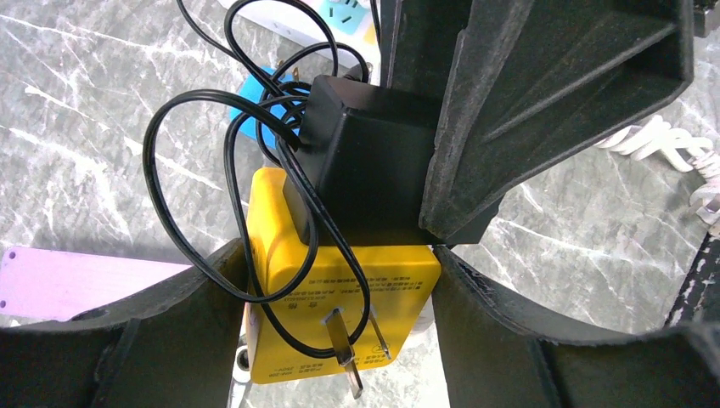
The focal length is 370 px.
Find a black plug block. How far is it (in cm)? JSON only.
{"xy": [363, 155], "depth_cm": 10.1}
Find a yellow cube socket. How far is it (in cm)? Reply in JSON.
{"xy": [401, 268], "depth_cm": 11.8}
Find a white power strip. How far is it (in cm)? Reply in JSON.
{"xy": [289, 19], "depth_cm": 27.5}
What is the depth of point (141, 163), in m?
0.306
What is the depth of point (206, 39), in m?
0.299
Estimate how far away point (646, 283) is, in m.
0.252
